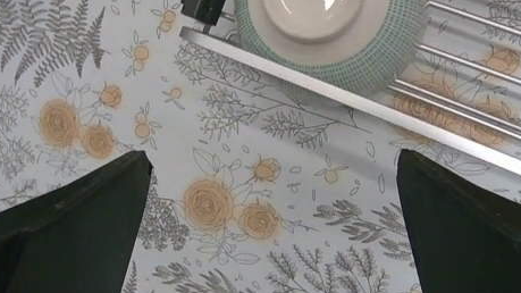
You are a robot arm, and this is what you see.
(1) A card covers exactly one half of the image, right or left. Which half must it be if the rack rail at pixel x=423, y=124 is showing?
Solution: Left.
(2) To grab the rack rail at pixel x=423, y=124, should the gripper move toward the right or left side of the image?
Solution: Right.
